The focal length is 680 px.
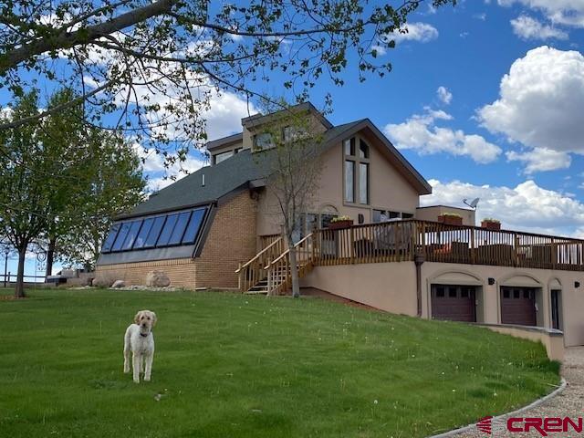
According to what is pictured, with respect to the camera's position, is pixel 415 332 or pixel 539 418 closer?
pixel 539 418

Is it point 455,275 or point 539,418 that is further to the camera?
point 455,275

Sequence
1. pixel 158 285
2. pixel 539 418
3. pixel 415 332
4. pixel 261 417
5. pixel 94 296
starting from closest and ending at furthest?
pixel 261 417
pixel 539 418
pixel 415 332
pixel 94 296
pixel 158 285

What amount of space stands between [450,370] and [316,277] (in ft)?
38.9

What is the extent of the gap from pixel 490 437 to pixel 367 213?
799 inches

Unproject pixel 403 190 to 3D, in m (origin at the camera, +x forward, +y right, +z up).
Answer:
(29.33, 4.82, 1.24)

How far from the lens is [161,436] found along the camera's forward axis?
6574 mm

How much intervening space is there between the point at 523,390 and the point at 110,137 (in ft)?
26.5

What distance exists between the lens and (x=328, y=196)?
85.8ft

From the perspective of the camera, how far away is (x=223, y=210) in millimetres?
25000

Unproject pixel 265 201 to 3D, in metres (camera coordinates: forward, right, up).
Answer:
(25.75, -1.02, 0.67)

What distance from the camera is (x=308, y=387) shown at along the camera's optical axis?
881 cm

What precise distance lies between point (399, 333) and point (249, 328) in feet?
10.7

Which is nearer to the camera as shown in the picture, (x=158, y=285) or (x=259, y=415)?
(x=259, y=415)

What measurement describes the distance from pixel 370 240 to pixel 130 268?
11471 mm

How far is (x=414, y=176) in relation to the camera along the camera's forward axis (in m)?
28.9

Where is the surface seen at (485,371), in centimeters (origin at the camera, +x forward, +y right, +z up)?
(1135, 324, -255)

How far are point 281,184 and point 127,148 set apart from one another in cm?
1016

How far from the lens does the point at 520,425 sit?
823 centimetres

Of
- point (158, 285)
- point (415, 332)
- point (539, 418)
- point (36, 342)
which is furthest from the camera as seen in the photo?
point (158, 285)

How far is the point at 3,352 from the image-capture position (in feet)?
32.5

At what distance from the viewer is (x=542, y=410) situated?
9344 millimetres

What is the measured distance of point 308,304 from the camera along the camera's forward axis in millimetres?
17969
